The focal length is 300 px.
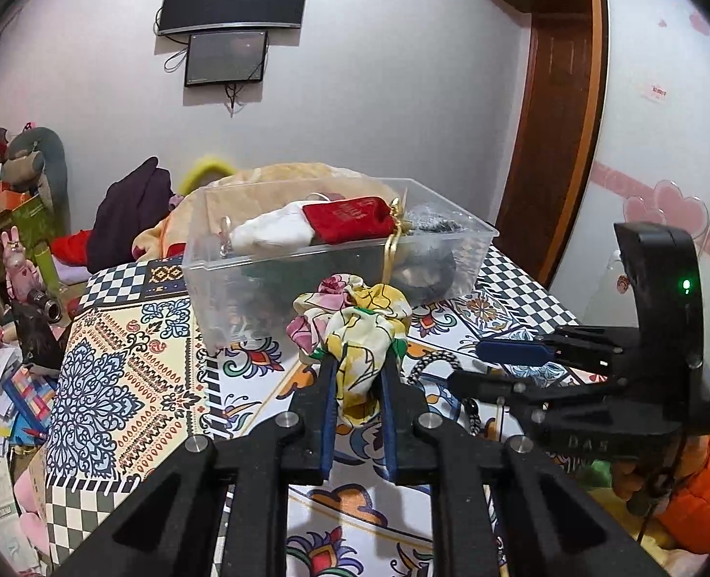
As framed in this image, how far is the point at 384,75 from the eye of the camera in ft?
4.61

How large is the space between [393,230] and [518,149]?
2.37 metres

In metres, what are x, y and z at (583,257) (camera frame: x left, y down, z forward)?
(-1.067, -0.146, 1.093)

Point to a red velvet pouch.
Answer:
[348, 220]

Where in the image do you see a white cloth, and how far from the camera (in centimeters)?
(272, 232), 17.4 centimeters

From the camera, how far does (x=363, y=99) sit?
145.6cm

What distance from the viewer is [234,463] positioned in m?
0.06

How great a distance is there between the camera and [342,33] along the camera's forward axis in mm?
1176

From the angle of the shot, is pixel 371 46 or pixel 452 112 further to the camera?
pixel 452 112

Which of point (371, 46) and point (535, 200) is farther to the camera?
point (535, 200)

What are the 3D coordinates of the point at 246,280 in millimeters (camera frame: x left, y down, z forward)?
(67, -5, 175)

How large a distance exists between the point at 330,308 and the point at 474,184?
2.35 metres

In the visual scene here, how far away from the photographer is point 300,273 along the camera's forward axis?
0.623 feet

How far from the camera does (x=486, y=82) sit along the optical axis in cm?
163.3

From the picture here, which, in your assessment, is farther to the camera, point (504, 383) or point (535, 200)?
point (535, 200)

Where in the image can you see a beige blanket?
(282, 178)

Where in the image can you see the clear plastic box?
(243, 271)

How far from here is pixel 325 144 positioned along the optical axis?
1.54 m

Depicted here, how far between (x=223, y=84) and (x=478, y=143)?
1772mm

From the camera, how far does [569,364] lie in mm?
161

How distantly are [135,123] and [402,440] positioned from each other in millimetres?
1715
